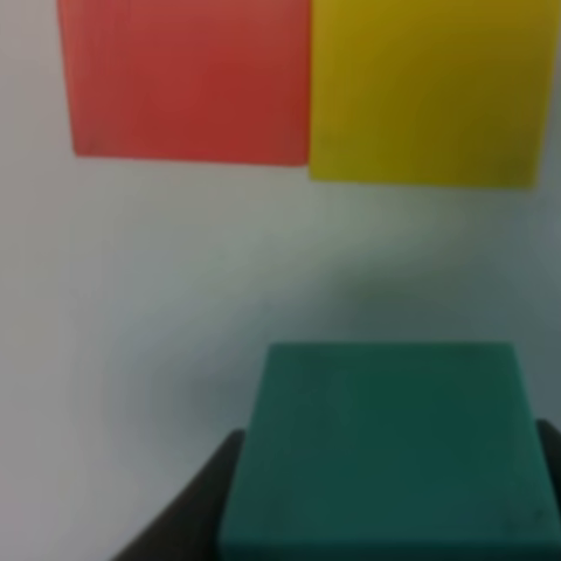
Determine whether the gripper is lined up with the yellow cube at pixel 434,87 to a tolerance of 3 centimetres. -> no
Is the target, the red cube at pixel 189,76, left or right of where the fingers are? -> Easy: left.
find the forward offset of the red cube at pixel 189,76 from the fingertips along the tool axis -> 2.8 centimetres ahead.
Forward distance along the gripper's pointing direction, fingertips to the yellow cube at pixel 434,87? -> About 2.7 centimetres.
